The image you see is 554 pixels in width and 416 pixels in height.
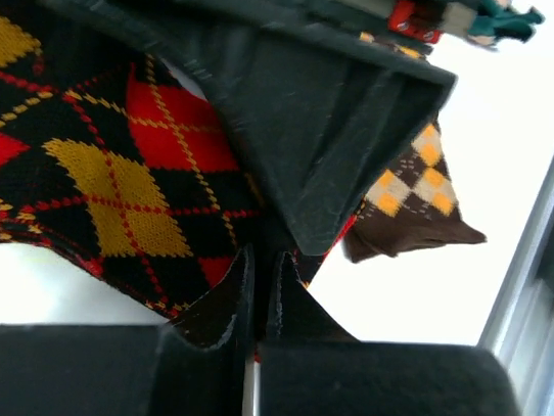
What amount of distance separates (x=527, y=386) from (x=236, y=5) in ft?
0.97

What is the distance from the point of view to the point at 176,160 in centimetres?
15.0

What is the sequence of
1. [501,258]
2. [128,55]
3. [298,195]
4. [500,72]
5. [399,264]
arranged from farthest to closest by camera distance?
[500,72]
[501,258]
[399,264]
[128,55]
[298,195]

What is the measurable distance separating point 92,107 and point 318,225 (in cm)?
8.5

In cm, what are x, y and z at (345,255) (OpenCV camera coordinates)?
(3.3, 2.3, 19.3)

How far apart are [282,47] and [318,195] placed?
0.160ft

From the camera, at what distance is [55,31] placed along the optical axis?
5.19 inches

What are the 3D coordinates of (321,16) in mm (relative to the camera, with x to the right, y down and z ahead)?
(10, -43, 89)

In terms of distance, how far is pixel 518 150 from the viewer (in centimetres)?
29.2

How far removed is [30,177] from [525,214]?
1.003ft

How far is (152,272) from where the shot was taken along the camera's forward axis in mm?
139

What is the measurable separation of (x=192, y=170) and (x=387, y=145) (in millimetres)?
72

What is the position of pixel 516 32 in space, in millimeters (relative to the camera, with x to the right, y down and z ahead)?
(168, -123, 275)

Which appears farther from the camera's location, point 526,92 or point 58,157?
point 526,92

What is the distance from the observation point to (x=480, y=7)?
0.25 meters

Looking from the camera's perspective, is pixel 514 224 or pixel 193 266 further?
pixel 514 224

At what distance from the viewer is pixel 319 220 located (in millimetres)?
132

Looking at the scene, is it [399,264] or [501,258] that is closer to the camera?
[399,264]

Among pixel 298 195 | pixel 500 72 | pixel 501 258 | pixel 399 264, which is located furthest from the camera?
pixel 500 72

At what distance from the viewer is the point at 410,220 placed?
0.20 meters

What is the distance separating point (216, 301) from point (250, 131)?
42mm

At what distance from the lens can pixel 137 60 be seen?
149 mm

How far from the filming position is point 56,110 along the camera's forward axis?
12.8 centimetres
